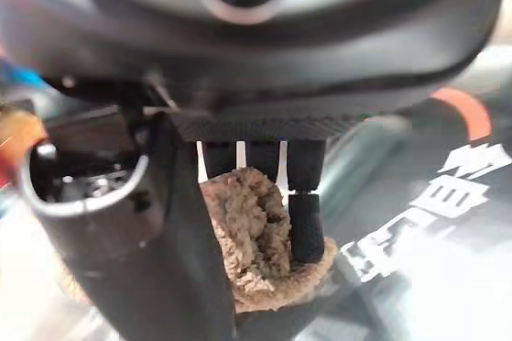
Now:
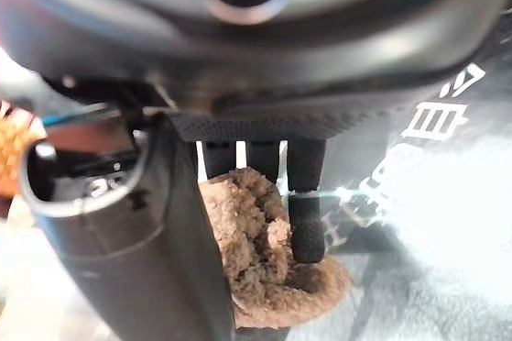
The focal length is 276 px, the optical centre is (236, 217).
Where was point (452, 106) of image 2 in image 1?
[469, 186]
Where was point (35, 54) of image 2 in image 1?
on the gripper
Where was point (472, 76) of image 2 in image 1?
[495, 162]
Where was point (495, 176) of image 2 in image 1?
[502, 259]
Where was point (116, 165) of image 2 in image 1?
on the gripper
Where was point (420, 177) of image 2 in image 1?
[427, 244]
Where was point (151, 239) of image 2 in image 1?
on the gripper
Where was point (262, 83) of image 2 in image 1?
on the gripper
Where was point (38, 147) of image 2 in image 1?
on the gripper
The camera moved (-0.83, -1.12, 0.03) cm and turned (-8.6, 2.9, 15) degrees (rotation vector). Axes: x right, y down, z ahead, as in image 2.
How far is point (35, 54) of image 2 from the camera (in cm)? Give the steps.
Match in image 1: it moves with the camera, so can't triangulate
Depth ≈ 4.6 cm
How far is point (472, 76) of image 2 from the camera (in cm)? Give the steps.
Match in image 1: (495, 162)
Lens distortion: small
Without the rotation = (495, 162) rotated by (8.6, -2.9, -15) degrees = (456, 55)
Parallax in y = 55 - 76 = -21 px
Pixels from centre = 55 - 217 = -162 px
Depth = (focal length × move down - pixels from centre × move ahead) / parallax = (276 × (-1.12) - (-162) × 0.03) / (-21) = (-309.12 - (-4.86)) / (-21) = -304.26 / (-21) = 14.5 cm
